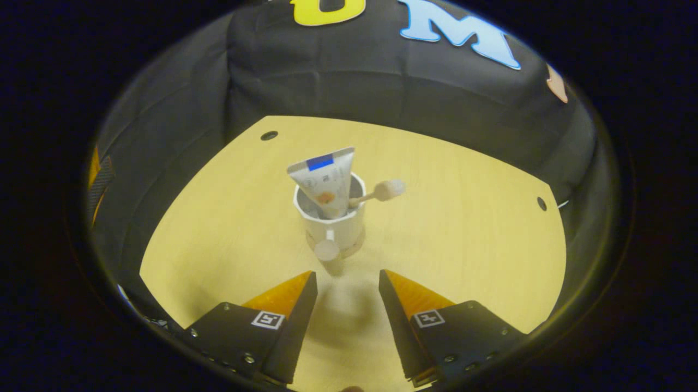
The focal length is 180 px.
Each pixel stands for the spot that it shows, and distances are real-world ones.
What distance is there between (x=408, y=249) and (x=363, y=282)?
0.08m

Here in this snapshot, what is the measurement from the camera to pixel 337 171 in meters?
0.12

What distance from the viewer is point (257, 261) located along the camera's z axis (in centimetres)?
22.3

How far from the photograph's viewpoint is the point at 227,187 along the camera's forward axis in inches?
12.47

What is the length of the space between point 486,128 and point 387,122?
33.0 cm

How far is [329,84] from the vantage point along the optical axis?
0.47 m

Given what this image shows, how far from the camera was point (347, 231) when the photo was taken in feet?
0.58

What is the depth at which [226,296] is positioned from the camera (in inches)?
7.07

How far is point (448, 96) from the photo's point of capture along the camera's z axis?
1.163 ft

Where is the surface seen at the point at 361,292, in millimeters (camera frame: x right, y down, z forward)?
(15, 134, 198)

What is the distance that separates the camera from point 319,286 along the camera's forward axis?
203mm

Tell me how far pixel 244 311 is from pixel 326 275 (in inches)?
6.21

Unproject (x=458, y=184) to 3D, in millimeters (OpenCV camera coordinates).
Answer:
(229, -39, 316)

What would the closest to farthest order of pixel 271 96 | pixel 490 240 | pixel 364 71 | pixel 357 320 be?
pixel 357 320, pixel 490 240, pixel 364 71, pixel 271 96

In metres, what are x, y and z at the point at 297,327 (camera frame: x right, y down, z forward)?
(-0.031, 0.086, 0.074)

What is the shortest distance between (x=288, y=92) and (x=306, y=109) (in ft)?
0.40

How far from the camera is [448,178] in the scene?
32.7cm

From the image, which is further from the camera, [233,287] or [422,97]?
[422,97]

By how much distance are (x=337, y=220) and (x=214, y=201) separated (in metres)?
0.31

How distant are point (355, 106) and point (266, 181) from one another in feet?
1.35

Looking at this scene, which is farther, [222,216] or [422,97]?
[422,97]

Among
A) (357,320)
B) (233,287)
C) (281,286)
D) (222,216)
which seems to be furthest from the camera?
(222,216)

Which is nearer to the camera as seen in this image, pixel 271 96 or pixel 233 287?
pixel 233 287
